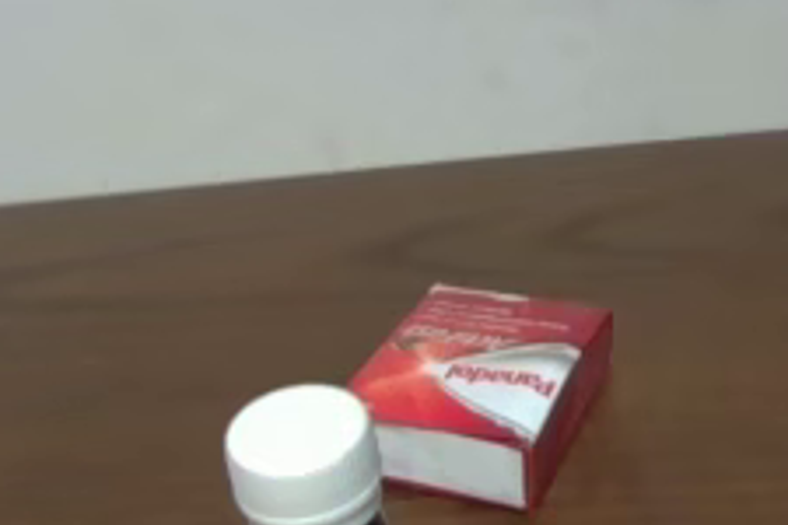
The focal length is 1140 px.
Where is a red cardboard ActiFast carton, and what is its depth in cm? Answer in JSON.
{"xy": [474, 386], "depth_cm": 37.2}
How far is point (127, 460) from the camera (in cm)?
40.8
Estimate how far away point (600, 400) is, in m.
0.420
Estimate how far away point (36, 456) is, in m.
0.414
